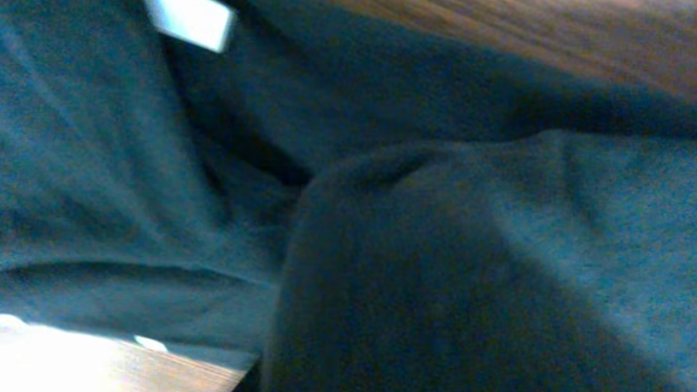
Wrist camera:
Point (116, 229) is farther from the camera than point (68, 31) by 0.035 m.
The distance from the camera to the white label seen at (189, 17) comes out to 0.117 m.
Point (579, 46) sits 0.134 m from the camera.
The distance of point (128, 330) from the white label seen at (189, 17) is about 0.144 m.
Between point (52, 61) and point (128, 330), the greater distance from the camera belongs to point (128, 330).
